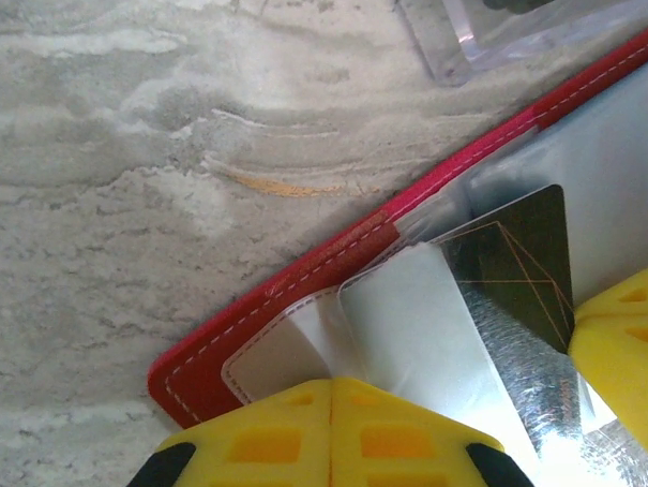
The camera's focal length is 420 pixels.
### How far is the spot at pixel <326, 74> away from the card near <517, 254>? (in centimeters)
It's about 5.6 centimeters.

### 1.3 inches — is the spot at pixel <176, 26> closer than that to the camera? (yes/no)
no

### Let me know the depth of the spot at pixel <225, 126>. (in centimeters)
Maybe 7.6 centimeters.

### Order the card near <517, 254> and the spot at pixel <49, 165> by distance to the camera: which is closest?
The spot at pixel <49, 165> is closer.

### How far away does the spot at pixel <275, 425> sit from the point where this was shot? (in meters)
I'd estimate 0.069 meters.

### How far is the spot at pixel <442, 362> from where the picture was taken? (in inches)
Maybe 3.9 inches.

